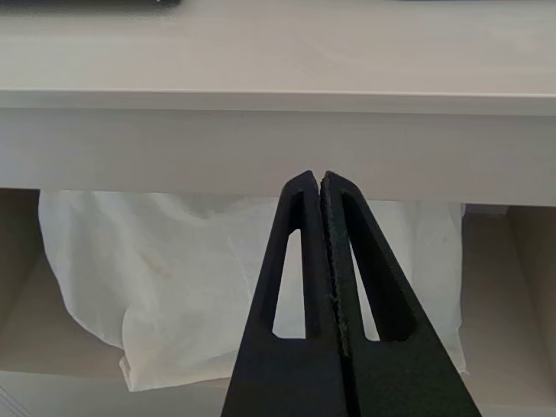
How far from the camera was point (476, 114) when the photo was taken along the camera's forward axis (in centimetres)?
30.3

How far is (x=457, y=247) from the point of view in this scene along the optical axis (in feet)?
2.000

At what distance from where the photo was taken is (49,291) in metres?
0.801

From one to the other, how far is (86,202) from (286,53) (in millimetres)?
333

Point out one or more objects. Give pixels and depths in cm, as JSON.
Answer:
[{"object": "white cloth", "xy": [185, 283], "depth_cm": 63.3}]

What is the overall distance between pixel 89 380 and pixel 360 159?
1.882ft

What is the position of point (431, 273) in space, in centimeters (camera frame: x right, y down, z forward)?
(18.9, 8.0, 60.8)

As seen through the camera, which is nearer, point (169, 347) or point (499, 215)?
point (169, 347)

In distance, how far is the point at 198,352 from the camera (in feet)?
2.242

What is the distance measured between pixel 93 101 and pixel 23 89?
4.6 cm

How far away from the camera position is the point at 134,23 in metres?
0.367

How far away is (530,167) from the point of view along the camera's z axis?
1.109ft

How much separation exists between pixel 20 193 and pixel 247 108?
2.061 feet

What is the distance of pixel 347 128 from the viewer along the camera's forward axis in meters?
0.320

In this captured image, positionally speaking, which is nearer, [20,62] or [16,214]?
[20,62]

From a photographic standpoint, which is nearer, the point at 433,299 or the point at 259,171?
the point at 259,171

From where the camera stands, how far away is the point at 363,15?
0.362 meters

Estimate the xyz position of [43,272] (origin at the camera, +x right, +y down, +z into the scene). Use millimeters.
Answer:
(-389, 106, 823)
